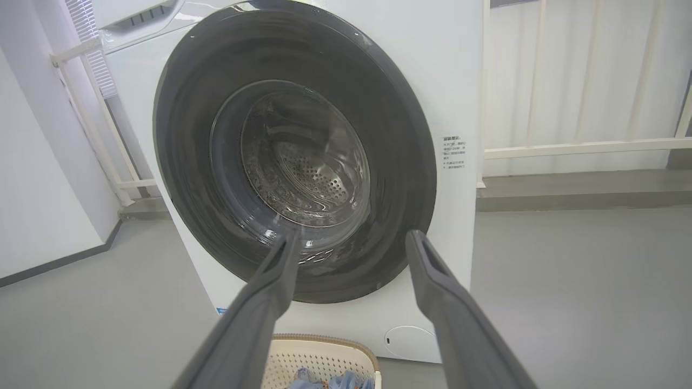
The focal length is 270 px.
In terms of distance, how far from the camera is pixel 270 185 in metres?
0.519

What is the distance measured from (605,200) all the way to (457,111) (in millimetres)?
1121

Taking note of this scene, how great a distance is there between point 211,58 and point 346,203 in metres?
0.298

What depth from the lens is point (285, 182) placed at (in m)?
0.510

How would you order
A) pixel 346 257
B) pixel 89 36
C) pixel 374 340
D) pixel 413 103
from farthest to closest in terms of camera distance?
pixel 89 36, pixel 374 340, pixel 346 257, pixel 413 103

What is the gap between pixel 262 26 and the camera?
320 mm

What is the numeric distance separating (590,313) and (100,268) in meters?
1.901

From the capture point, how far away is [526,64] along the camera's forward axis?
1.066 meters

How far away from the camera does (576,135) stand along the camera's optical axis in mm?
1080

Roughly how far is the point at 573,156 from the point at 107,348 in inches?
77.39

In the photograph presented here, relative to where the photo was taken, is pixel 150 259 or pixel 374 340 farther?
pixel 150 259

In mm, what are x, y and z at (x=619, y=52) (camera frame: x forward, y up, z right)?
(937, 615, 1032)

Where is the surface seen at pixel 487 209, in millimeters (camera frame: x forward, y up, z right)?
(1175, 28, 628)

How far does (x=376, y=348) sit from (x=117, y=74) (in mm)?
723

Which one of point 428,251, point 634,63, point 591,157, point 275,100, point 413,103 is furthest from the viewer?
point 591,157

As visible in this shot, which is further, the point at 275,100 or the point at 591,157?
the point at 591,157

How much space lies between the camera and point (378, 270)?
43.5 centimetres

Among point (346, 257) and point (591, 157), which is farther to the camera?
point (591, 157)

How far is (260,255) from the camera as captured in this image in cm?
51.4

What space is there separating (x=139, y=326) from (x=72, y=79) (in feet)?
5.302

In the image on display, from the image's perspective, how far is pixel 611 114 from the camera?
102.8 centimetres

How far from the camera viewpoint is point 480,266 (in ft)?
2.830

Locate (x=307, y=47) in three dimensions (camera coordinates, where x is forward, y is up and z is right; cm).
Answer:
(32.0, 20.4, -4.6)
